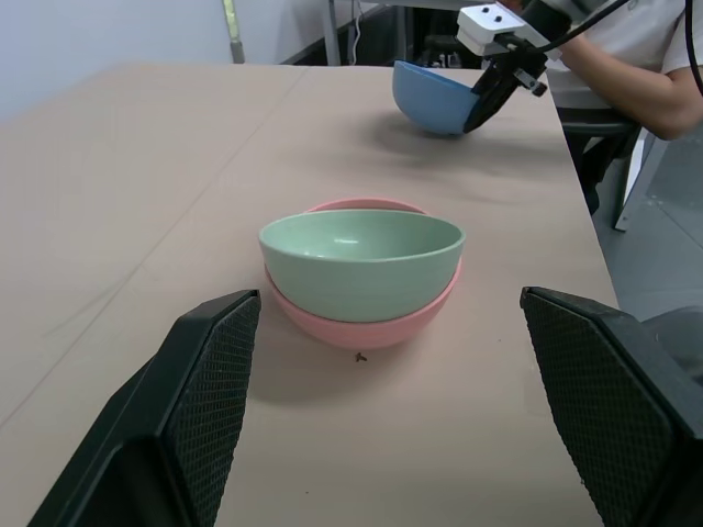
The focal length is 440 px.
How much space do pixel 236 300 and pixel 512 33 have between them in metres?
0.42

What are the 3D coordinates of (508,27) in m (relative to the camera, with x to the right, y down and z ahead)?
(0.142, -0.219, 0.394)

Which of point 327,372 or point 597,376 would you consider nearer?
point 597,376

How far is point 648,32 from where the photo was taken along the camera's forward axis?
0.83 metres

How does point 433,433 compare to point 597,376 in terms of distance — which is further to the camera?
point 433,433

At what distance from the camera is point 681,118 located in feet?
2.63

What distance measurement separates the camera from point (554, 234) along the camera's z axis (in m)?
0.39

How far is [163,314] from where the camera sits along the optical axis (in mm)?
334

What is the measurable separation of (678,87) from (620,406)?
0.98m

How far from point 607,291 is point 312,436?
0.809ft

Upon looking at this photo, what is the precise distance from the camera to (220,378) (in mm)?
75

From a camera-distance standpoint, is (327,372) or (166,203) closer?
(327,372)

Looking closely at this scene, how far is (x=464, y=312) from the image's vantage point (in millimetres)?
323

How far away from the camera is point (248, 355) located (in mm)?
93

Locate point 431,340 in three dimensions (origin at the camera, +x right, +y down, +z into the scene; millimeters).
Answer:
(55, 52, 304)

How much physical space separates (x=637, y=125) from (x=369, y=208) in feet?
2.57

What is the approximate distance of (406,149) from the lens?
51.7cm

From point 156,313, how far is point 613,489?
1.082ft

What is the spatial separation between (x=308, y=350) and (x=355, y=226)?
10.3cm

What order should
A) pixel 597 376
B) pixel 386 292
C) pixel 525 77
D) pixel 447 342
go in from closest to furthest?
pixel 597 376 < pixel 386 292 < pixel 447 342 < pixel 525 77

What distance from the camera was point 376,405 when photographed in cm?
26.9

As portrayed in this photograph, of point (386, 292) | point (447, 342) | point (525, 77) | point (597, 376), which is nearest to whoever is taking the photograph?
point (597, 376)

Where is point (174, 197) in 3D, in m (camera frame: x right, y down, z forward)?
(-0.190, -0.075, 0.463)
